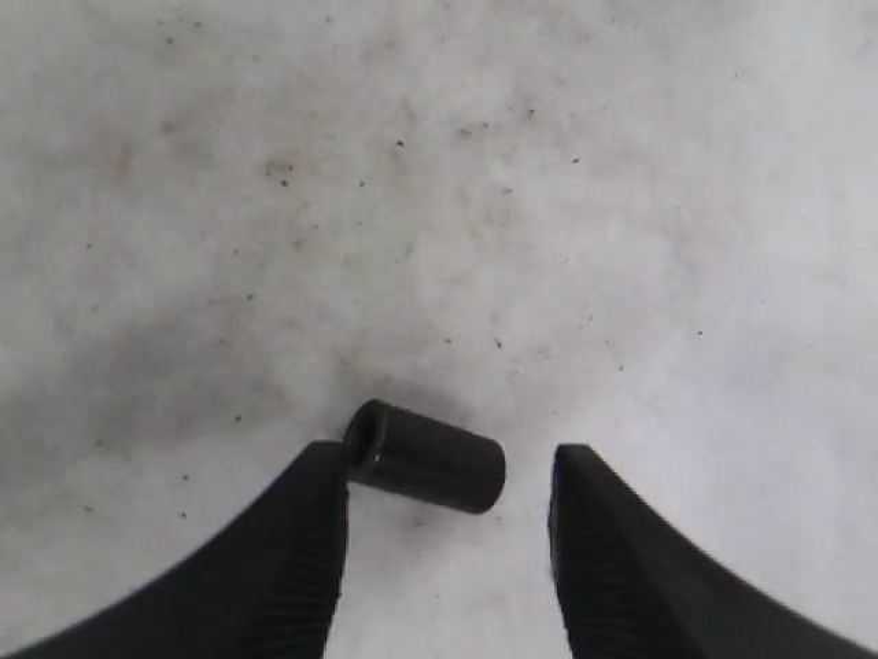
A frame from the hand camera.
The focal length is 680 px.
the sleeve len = 3.7 cm
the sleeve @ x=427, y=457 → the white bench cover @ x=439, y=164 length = 6.8 cm
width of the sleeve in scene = 1.7 cm
